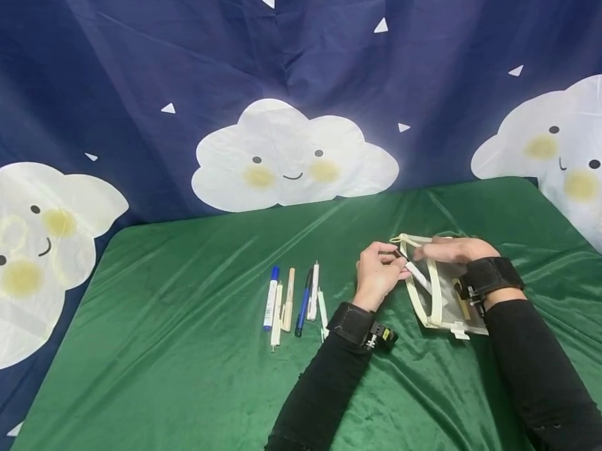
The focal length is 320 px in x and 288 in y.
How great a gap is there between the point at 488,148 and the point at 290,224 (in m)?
0.481

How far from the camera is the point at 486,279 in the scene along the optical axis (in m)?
0.415

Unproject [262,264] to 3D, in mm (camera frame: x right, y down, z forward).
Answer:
(-77, 88, 656)

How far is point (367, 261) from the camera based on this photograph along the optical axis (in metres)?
0.507

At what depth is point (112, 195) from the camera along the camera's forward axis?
2.563ft

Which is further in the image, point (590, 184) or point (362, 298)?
point (590, 184)

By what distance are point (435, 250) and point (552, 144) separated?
1.395ft

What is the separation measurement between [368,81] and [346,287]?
1.369 feet

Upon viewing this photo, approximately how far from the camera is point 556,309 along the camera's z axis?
49.5cm

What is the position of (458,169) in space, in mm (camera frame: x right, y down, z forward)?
(367, -145, 715)

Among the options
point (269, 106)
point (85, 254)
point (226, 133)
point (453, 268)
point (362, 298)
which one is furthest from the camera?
point (85, 254)

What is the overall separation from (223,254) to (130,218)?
289 millimetres

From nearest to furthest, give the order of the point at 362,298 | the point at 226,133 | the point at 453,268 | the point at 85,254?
1. the point at 362,298
2. the point at 453,268
3. the point at 226,133
4. the point at 85,254

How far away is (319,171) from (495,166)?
16.25 inches

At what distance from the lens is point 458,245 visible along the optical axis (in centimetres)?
47.3

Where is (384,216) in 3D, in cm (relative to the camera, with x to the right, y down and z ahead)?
(18.5, -2.1, 69.4)

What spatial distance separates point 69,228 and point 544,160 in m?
1.037

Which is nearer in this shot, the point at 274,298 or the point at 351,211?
the point at 274,298

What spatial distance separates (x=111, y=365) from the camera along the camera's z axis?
560mm

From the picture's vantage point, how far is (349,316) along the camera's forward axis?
44.4cm

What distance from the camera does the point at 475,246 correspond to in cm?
45.7

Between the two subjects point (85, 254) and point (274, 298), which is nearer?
point (274, 298)

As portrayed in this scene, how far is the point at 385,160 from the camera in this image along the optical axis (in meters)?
0.684
